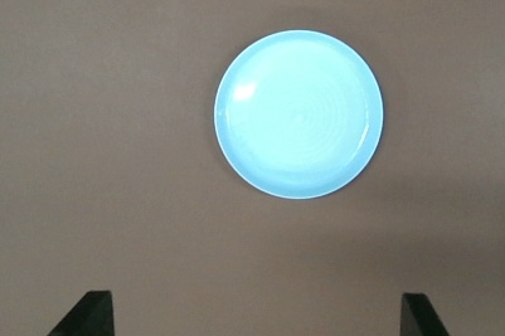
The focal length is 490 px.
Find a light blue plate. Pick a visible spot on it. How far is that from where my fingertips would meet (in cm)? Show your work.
Where the fingertips would meet: at (256, 320), depth ≈ 16.4 cm
Light blue plate: at (299, 112), depth ≈ 54.7 cm
Ahead = object depth - fingertip depth = 54.7 - 16.4 = 38.3 cm
Right of the fingertips ≈ 2.4 cm
Down from the fingertips ≈ -8.9 cm
Distance = √(ahead² + right² + down²) = √(38.3² + 2.4² + (-8.9)²) = 39.4 cm
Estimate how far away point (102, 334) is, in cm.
14.4
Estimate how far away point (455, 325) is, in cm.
56.4
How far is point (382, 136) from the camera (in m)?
0.56
